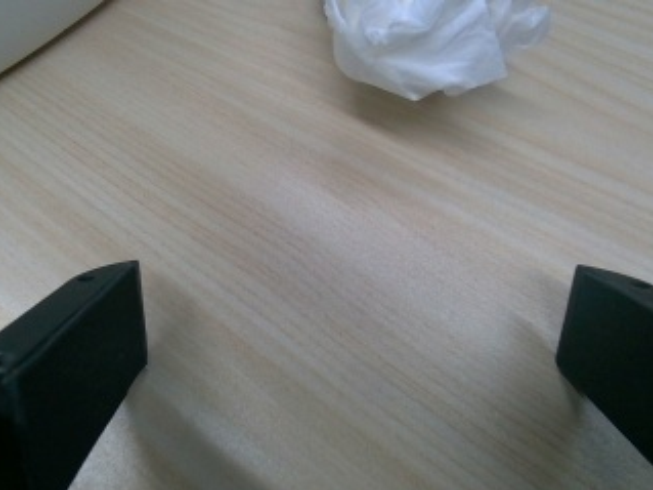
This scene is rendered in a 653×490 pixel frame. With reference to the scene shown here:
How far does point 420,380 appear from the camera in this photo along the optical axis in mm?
96

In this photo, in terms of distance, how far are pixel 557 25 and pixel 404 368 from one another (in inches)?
5.12

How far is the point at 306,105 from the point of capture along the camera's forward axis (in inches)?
5.19

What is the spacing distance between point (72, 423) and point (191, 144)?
0.273ft

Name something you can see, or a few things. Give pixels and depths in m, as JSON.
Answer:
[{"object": "wad", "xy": [430, 39], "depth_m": 0.100}]

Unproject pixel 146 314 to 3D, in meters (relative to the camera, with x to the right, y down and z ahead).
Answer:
(-0.041, 0.016, 0.100)

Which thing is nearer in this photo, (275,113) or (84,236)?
(84,236)

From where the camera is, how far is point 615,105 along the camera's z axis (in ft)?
0.447

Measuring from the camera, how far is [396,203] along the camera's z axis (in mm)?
117

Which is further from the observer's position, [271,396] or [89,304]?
[271,396]

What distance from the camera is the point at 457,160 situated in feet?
0.408

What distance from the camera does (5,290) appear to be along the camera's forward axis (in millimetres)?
102

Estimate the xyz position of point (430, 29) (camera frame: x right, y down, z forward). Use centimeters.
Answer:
(2.3, -4.7, 9.8)

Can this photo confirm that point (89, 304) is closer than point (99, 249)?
Yes

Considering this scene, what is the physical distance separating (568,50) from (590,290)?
0.105m

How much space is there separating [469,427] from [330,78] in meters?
0.103

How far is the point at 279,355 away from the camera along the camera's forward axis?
0.320ft

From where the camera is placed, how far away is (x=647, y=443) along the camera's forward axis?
6.9cm
